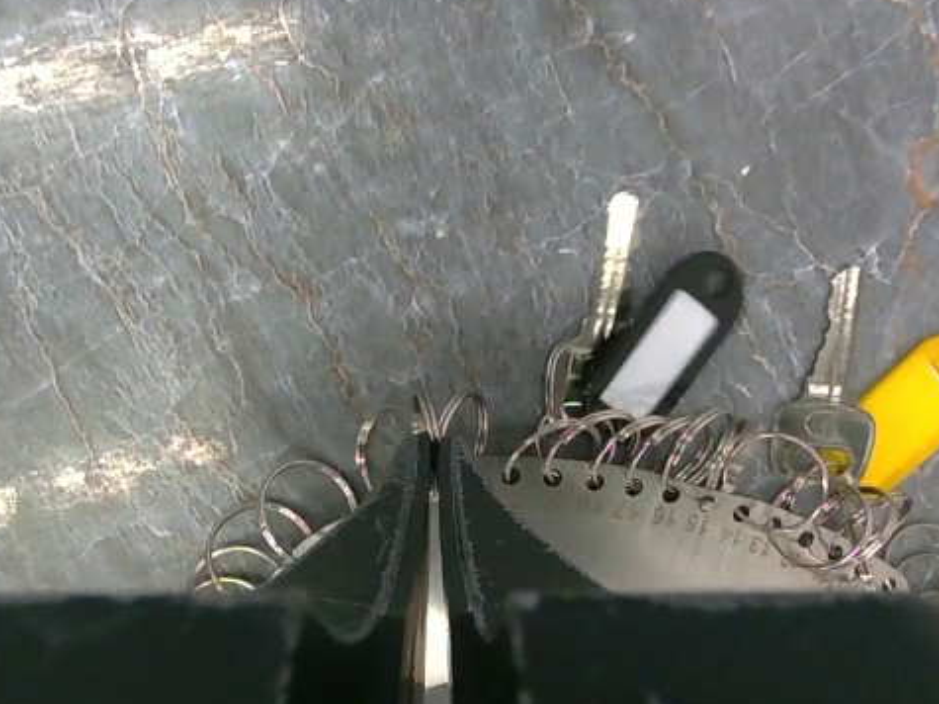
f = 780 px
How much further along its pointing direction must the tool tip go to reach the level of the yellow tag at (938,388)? 3.1 centimetres
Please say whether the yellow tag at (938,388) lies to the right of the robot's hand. yes
